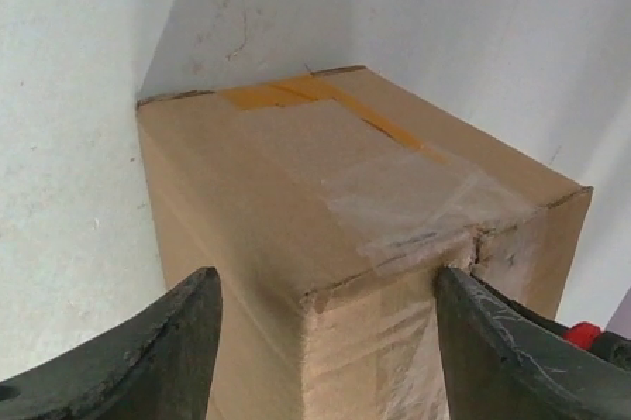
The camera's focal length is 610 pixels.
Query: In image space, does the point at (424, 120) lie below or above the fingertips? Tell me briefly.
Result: The point at (424, 120) appears above the fingertips in the shot.
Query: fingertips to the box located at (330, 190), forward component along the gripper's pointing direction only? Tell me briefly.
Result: The box located at (330, 190) is 1.1 inches ahead.
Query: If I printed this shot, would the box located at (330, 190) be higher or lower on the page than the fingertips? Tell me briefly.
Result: The box located at (330, 190) is higher in the shot.
